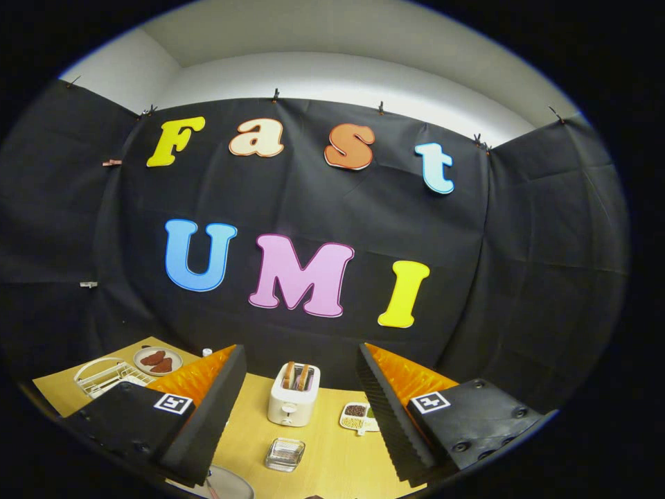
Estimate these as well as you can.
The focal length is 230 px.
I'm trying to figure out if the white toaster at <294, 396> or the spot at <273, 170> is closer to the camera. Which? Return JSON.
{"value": "white toaster at <294, 396>"}
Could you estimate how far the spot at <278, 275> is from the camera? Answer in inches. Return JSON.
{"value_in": 31.0}
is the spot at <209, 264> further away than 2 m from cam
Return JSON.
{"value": false}
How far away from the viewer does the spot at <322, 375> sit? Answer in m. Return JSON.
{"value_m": 0.790}
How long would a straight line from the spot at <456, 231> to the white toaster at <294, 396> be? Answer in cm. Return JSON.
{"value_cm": 91.3}
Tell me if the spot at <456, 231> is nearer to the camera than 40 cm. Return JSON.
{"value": false}
